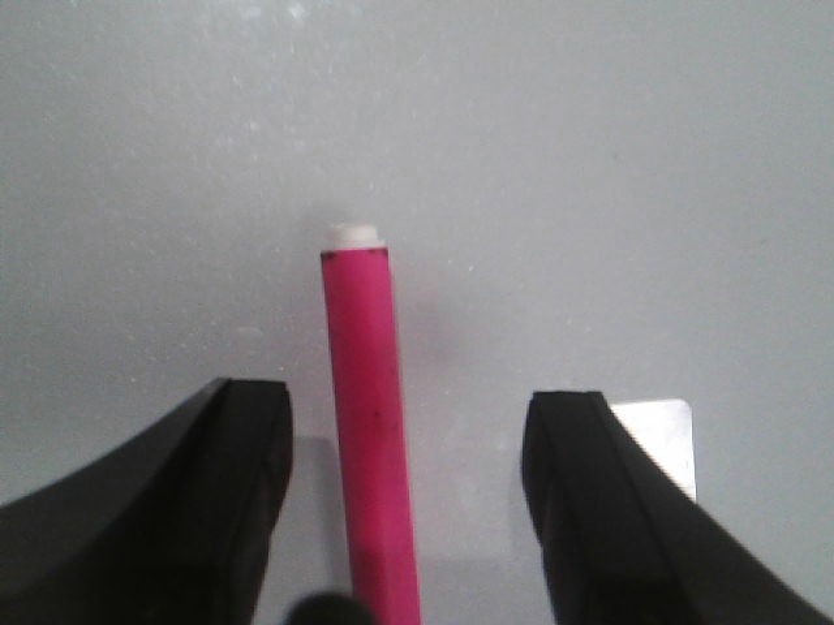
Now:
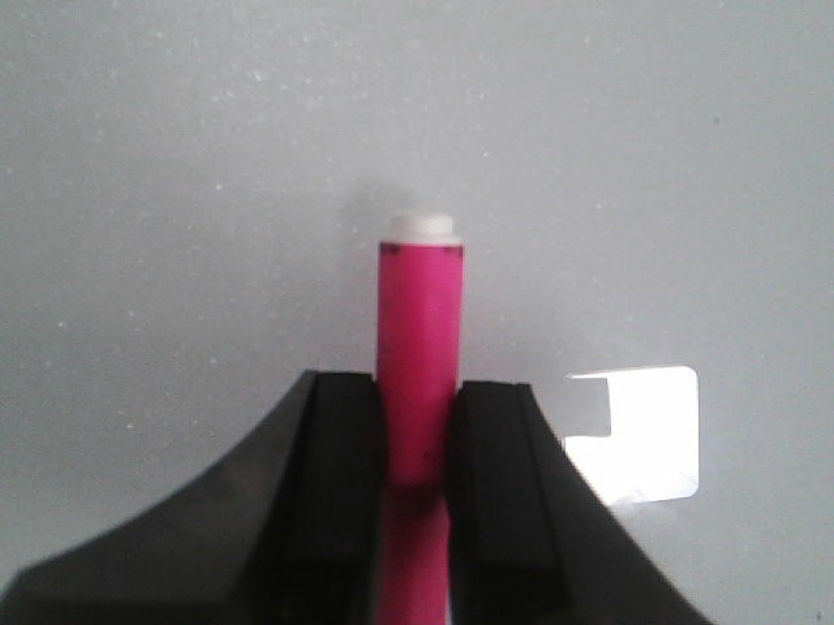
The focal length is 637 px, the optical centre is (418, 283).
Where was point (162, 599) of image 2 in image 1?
on the gripper
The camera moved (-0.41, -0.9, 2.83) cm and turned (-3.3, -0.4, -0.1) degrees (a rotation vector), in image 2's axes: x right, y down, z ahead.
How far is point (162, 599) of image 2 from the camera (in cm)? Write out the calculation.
Match in image 1: it moves with the camera, so can't triangulate
Depth by eye ≈ 6.1 cm
